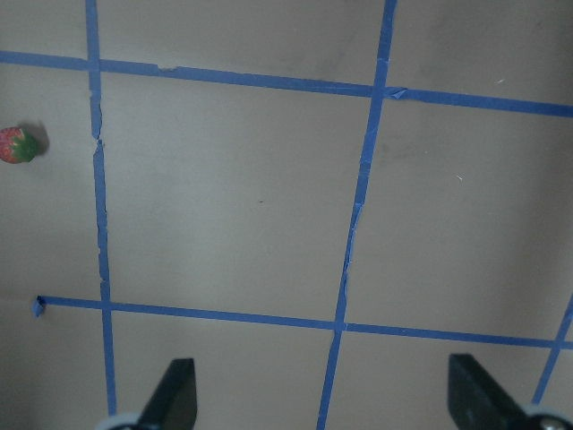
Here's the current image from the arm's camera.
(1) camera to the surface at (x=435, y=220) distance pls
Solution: 0.394 m
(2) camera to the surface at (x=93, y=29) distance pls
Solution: 0.341 m
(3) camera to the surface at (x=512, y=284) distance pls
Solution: 0.416 m
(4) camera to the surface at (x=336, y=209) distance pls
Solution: 0.391 m
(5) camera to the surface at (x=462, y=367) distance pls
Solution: 0.135 m
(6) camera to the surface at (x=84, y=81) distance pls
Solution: 0.355 m
